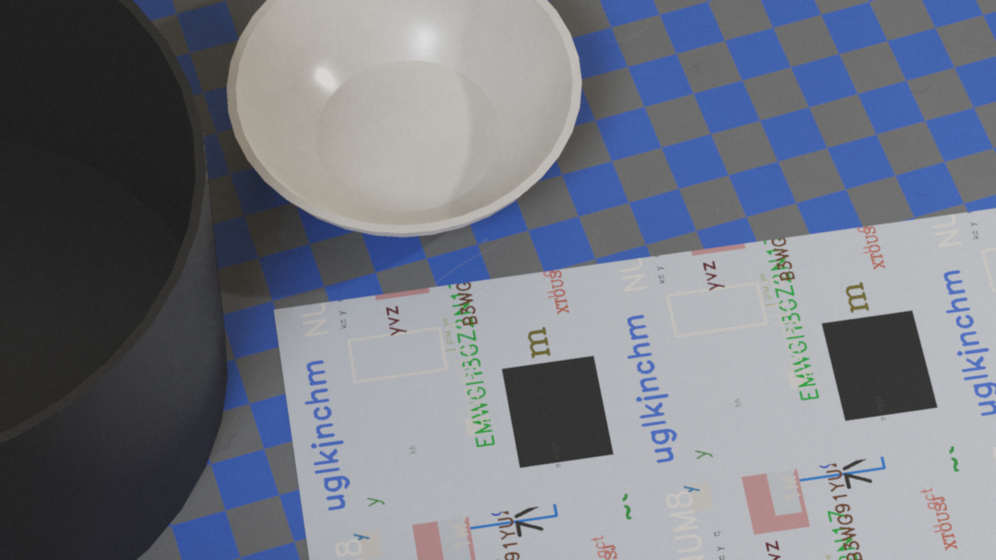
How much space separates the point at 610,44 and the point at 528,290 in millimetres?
103

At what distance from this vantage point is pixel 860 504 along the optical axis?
3.539ft

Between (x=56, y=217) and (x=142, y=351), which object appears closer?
(x=142, y=351)

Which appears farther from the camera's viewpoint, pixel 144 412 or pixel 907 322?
pixel 907 322

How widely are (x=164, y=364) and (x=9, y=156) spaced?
0.169 m

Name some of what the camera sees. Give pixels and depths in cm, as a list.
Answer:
- bowl (403, 106): 115.8 cm

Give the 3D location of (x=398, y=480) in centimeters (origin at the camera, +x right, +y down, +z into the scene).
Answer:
(-3.1, 6.3, 108.6)

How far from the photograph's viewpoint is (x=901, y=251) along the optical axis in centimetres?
112.9

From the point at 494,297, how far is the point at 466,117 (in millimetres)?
70

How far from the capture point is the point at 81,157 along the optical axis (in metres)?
1.146

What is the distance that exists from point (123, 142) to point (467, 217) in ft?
0.382

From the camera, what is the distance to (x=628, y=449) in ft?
3.578

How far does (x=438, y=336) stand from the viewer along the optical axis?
1.114m

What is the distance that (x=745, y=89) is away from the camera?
1.165 metres

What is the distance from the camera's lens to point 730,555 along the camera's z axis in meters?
1.070

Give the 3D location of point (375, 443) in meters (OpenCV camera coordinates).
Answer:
(-0.039, 0.052, 1.093)

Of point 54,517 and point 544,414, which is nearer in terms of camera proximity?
point 54,517

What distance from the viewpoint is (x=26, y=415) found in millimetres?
1096
